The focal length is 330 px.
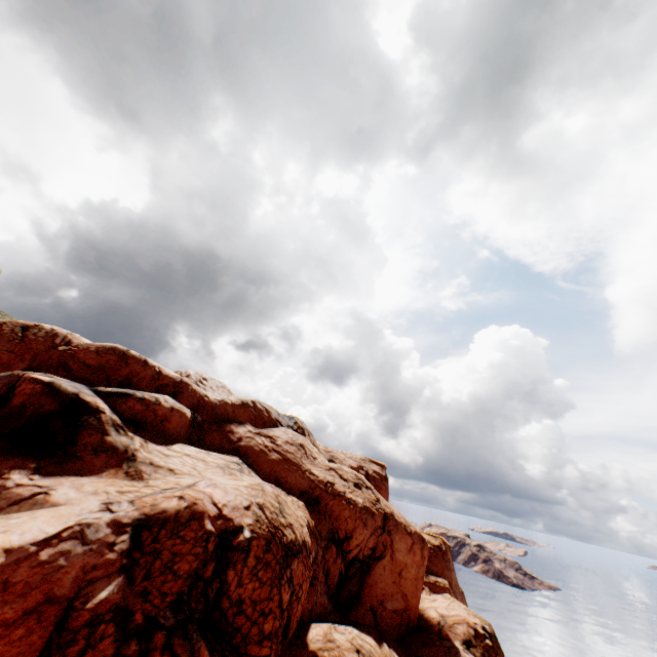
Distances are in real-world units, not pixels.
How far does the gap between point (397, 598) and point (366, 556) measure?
16.0 ft

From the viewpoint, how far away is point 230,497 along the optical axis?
1767 centimetres

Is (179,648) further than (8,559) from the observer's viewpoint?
Yes

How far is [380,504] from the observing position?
32.2 metres

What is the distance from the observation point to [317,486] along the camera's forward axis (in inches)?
1123

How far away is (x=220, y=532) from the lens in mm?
15211

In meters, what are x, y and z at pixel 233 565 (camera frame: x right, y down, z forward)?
(-4.38, 10.91, 15.15)

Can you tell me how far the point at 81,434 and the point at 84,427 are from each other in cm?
43

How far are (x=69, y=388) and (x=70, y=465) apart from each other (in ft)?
17.8

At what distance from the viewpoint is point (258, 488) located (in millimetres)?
19734

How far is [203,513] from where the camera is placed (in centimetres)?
1550

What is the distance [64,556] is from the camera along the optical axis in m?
11.8

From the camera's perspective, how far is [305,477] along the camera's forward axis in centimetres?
2881

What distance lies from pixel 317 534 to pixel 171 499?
13.6 meters

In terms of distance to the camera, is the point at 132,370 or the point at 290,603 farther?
the point at 132,370

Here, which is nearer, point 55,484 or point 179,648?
point 179,648

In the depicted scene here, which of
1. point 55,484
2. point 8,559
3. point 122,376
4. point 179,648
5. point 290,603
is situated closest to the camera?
point 8,559

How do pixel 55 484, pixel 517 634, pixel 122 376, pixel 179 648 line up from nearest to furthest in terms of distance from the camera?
pixel 179 648
pixel 55 484
pixel 122 376
pixel 517 634

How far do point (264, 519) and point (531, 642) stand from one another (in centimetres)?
9197

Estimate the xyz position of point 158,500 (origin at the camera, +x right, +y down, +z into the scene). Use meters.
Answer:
(-8.23, 8.33, 15.91)

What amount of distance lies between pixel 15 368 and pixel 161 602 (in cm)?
2193

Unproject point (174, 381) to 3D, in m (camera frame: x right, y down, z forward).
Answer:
(-13.62, 4.66, 28.97)

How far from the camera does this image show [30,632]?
10.5 meters
